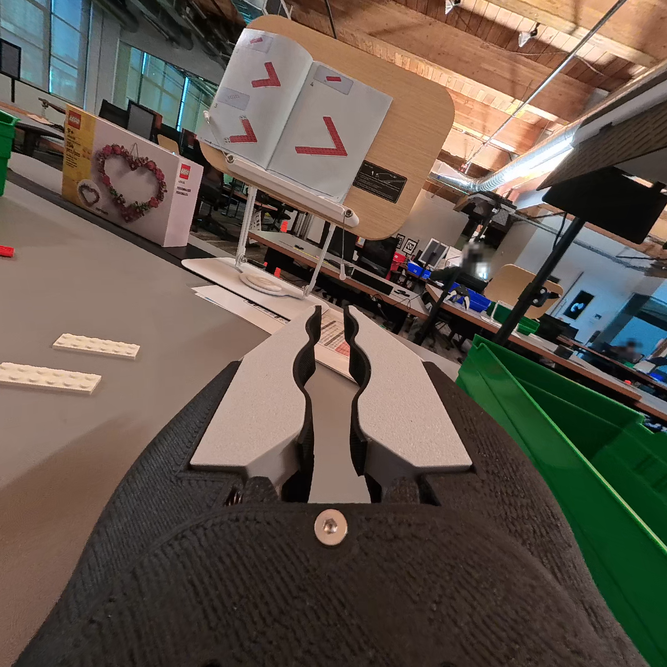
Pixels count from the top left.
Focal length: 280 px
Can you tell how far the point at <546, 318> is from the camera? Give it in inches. 135.1 in
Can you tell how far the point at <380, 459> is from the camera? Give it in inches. 2.7 in
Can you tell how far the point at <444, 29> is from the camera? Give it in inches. 132.0 in
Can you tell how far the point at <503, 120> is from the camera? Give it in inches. 174.8 in
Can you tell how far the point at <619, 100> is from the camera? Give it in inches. 13.5 in
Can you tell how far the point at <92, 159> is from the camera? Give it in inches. 17.2 in
